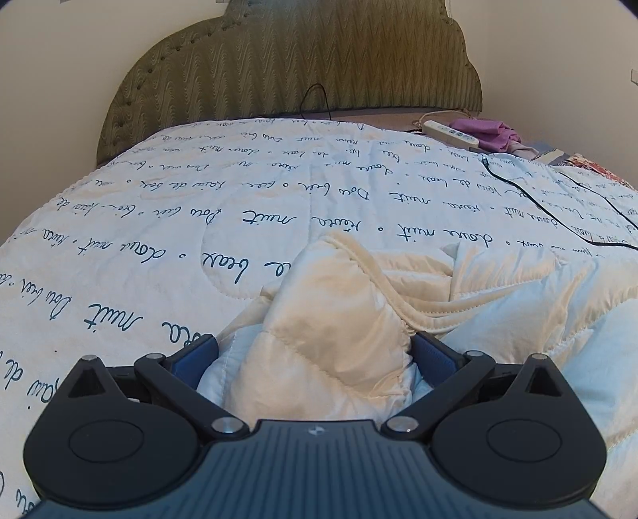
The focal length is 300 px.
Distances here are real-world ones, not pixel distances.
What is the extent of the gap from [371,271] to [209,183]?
0.812ft

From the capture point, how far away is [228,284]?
18.9cm

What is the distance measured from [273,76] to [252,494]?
940 millimetres

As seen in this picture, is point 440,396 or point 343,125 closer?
point 440,396

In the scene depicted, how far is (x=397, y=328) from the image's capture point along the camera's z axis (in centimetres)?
12.9

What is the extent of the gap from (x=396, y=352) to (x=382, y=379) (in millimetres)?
14

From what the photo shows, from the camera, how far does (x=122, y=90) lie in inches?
20.67

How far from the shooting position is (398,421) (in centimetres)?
6.0

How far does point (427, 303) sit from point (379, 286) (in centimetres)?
2.8

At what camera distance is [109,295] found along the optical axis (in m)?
0.17

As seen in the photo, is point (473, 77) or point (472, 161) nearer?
point (472, 161)

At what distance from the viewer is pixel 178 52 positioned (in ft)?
1.83

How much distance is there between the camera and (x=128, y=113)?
0.56 metres

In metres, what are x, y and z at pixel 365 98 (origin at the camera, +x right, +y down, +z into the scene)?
(0.192, -0.642, 1.009)

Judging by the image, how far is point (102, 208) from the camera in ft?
0.86

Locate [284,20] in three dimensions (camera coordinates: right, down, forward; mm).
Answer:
(-90, -725, 662)

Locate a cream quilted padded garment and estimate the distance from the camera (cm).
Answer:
[331,315], 12.7 cm

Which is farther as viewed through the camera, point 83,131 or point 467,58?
point 467,58
